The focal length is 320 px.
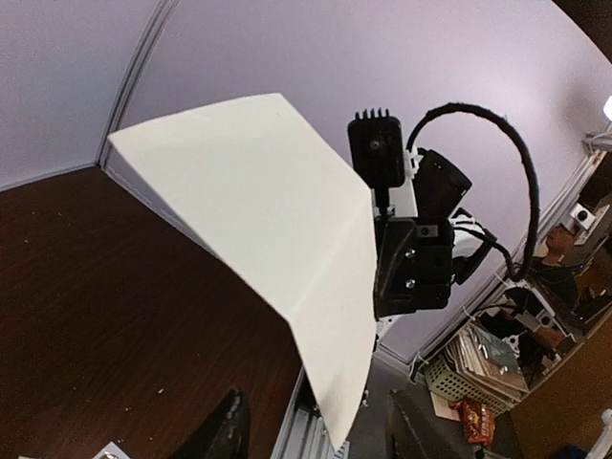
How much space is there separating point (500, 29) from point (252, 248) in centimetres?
72.9

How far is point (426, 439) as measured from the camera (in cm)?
6.3

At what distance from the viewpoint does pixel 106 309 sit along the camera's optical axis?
1.420 ft

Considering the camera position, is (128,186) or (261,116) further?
(128,186)

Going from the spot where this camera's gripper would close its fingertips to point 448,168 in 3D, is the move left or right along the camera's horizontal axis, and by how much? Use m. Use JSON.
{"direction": "right", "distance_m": 0.123}

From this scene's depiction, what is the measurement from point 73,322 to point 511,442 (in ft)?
10.076

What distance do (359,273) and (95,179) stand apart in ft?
2.561

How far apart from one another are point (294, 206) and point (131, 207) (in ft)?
2.290

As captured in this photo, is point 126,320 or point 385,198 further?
point 126,320

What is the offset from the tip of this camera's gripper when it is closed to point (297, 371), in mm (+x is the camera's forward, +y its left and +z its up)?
(480, 32, -197)

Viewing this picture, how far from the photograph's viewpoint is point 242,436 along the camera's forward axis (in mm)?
82

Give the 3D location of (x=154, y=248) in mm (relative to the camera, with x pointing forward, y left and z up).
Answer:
(613, 332, -19)

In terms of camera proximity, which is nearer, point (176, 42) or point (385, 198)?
point (385, 198)

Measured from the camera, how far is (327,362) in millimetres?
105

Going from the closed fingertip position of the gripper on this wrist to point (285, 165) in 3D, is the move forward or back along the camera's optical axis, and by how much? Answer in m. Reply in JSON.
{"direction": "forward", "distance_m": 0.027}

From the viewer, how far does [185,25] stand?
2.011 feet

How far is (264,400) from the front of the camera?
47.6 cm

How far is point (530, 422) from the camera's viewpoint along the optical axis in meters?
2.024

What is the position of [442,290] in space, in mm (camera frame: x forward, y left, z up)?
(217, -92, -37)

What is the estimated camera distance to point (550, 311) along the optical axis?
20.45 inches

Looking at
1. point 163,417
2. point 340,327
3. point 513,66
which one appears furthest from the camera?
point 513,66

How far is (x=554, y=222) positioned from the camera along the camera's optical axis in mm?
582

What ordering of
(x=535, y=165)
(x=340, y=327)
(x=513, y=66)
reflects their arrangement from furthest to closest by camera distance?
1. (x=535, y=165)
2. (x=513, y=66)
3. (x=340, y=327)

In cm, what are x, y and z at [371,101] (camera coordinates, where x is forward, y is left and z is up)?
(61.0, -11.7, 28.0)

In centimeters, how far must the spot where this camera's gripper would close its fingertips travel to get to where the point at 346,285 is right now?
4.9

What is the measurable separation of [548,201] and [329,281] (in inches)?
28.33

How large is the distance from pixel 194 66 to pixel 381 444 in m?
0.894
